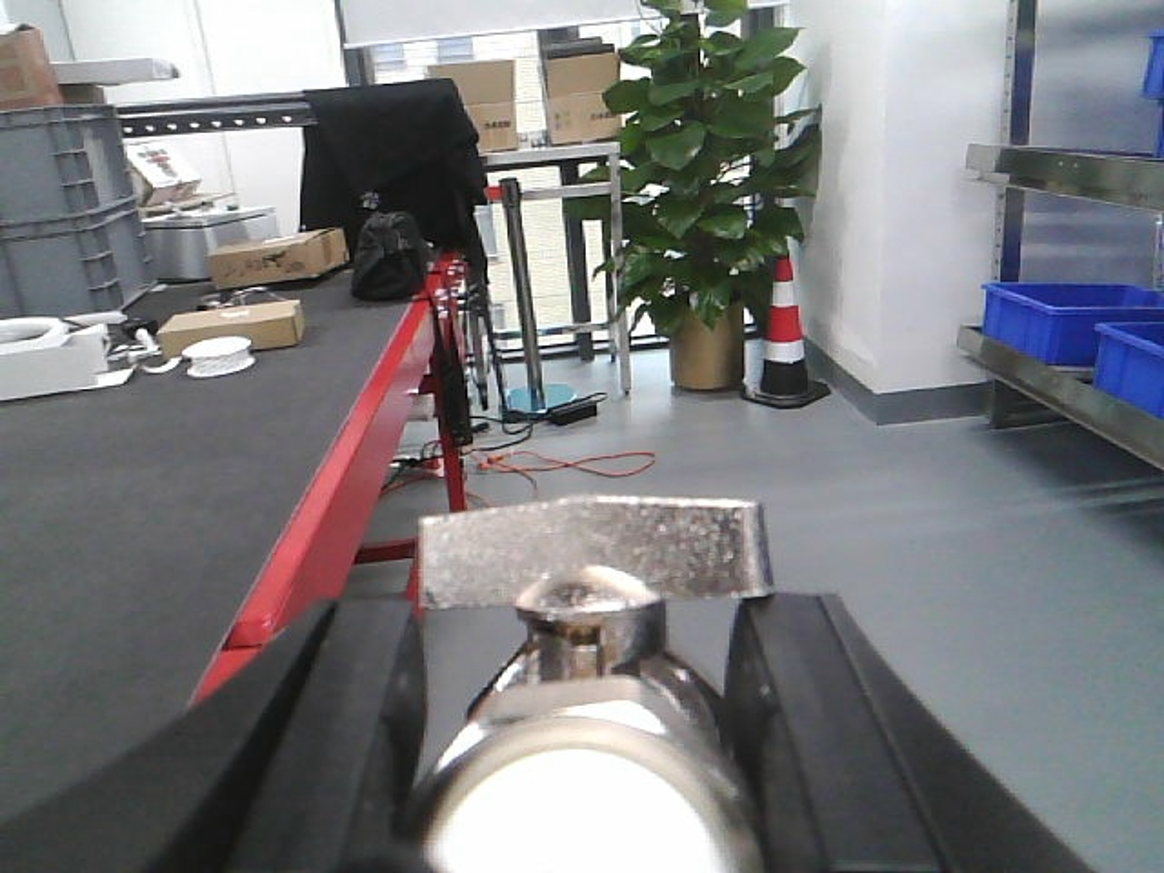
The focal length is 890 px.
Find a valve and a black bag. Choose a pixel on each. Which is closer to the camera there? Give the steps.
Valve: pixel (593, 550), depth ≈ 11.9 cm
Black bag: pixel (386, 257), depth ≈ 182.7 cm
Depths: 11.9 < 182.7
Closer: valve
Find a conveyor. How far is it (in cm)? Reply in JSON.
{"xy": [166, 528], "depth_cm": 92.7}
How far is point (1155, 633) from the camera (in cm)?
175.7
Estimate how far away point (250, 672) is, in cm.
10.1
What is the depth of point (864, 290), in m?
2.73
